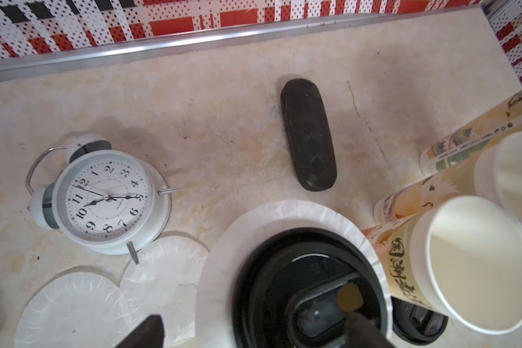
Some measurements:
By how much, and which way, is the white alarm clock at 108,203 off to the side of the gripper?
left by 0.163 m

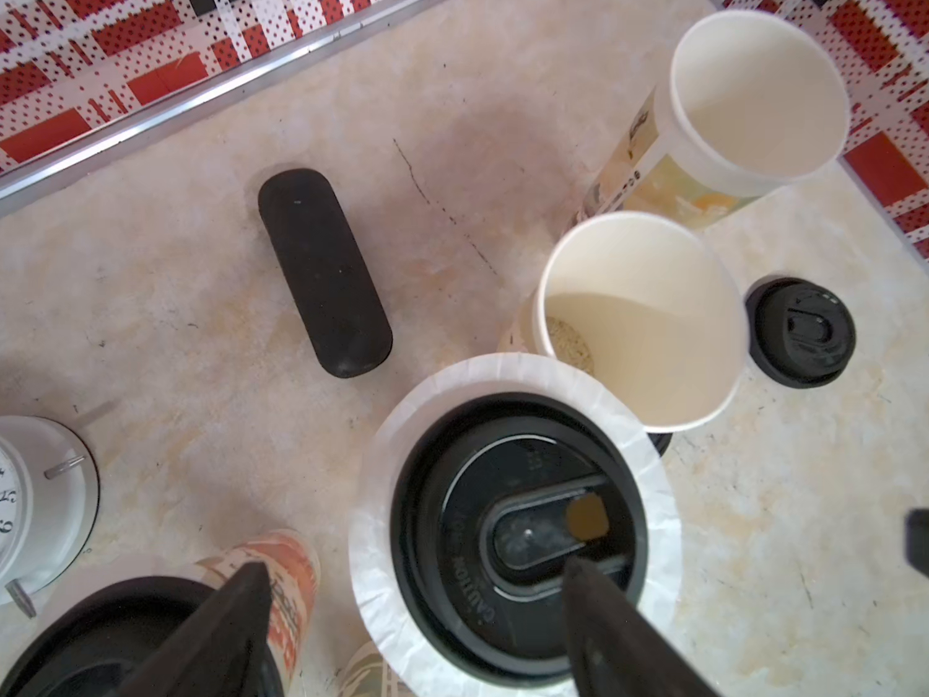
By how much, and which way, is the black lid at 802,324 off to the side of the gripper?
right by 0.320 m

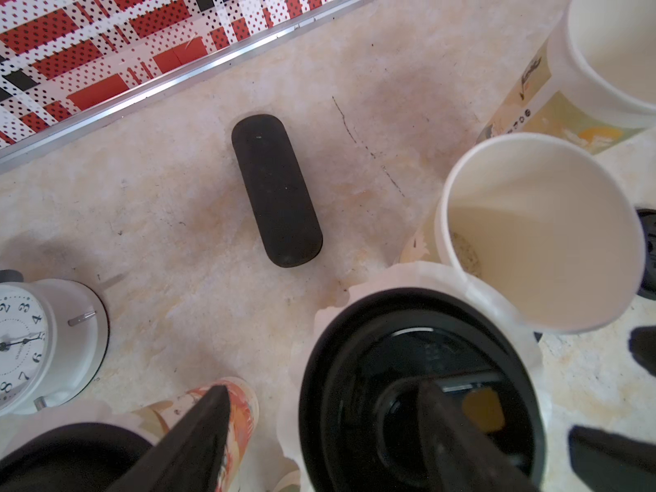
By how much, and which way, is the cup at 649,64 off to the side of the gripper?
right by 0.206 m

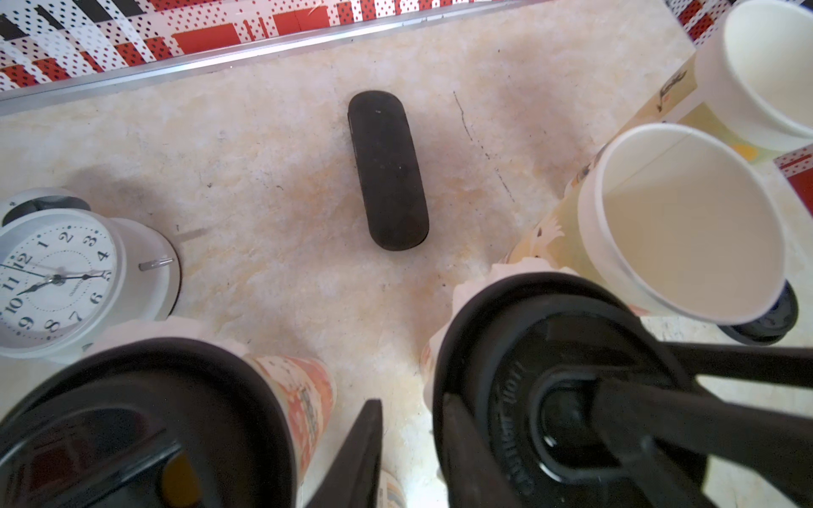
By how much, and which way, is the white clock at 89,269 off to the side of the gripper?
left by 0.245 m

